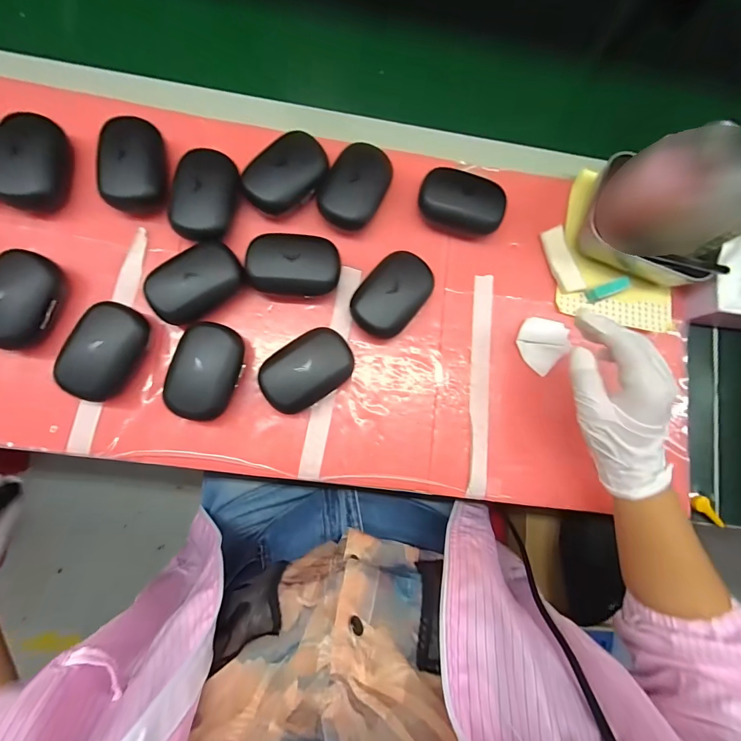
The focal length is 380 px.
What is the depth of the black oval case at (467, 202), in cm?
37.7
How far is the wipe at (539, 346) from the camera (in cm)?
38.0
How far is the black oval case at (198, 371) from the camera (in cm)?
34.0
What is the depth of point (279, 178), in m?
0.34
